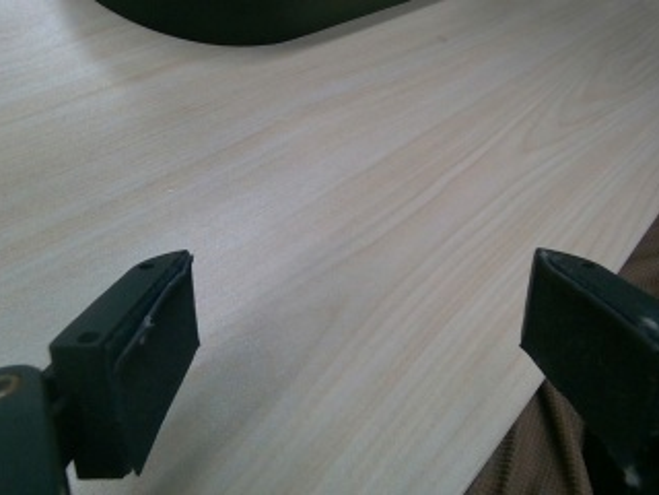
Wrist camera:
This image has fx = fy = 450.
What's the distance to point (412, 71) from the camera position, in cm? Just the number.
24
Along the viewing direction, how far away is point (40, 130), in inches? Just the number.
6
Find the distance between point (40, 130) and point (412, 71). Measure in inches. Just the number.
7
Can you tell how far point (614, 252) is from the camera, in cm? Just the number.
22
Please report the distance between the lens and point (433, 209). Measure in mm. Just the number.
194
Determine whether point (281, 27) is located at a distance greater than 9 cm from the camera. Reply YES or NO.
YES
